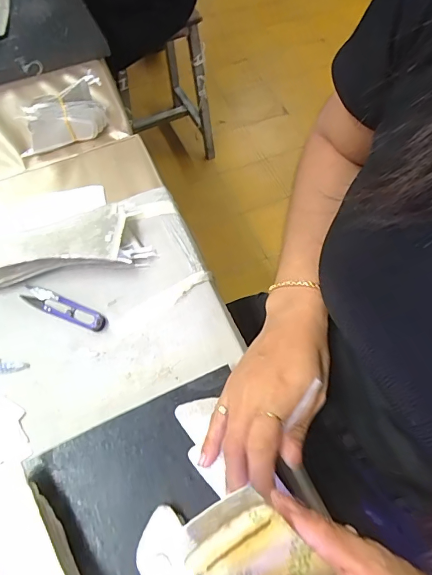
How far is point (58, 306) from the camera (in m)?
0.42
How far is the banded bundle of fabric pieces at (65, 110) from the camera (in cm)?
55.2
